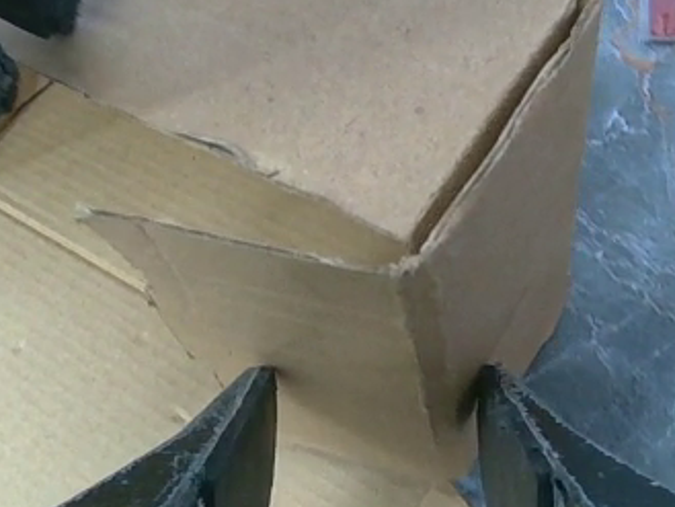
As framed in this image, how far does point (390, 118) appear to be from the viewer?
0.111 m

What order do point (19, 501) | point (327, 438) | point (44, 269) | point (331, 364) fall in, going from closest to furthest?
point (331, 364), point (327, 438), point (19, 501), point (44, 269)

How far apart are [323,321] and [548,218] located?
1.78 inches

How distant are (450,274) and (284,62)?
4.0cm

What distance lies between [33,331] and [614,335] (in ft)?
0.504

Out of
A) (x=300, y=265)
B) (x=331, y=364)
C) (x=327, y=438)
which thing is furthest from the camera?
(x=327, y=438)

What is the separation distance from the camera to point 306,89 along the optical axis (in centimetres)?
11.7

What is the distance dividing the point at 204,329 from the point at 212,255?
0.031 meters

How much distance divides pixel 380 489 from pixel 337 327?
76mm

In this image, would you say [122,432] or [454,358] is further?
[122,432]

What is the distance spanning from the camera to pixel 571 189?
0.461 ft

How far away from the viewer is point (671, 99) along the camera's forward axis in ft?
0.670

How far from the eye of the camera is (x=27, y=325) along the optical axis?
226mm

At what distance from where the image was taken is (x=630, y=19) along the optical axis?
218 mm

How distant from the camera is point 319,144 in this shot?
0.365ft

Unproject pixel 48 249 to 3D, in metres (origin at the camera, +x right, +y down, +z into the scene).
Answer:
(-0.083, -0.001, 0.235)

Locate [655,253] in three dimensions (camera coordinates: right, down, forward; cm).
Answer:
(7.6, 0.0, 18.8)

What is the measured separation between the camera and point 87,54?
0.131 metres

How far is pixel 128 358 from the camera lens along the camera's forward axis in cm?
21.3

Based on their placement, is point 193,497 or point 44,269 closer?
point 193,497

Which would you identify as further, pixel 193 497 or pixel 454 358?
pixel 454 358

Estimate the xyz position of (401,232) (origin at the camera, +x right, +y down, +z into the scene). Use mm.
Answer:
(8, -3, 101)

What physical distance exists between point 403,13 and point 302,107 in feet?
0.071
